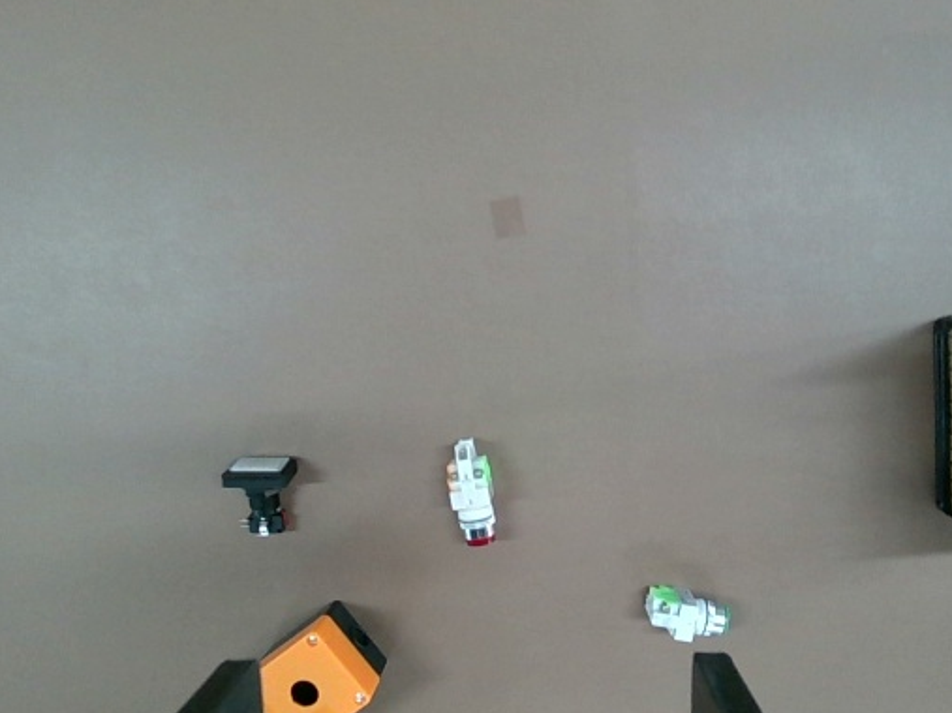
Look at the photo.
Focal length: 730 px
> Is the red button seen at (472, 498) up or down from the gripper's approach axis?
down
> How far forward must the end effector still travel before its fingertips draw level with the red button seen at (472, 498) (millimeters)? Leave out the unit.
394
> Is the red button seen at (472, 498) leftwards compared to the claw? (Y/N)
Y.
